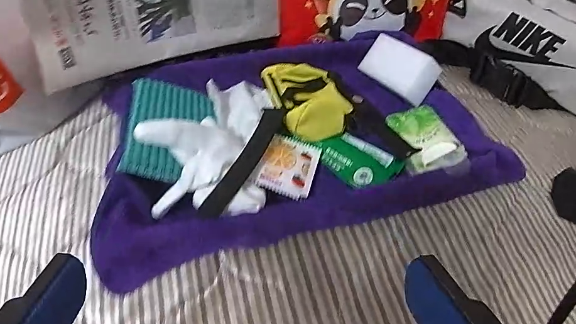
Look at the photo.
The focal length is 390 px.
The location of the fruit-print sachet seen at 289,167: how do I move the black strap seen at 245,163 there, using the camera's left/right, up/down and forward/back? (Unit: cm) right 3.8 cm / down 0.3 cm / forward 1.4 cm
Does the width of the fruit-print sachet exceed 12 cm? no
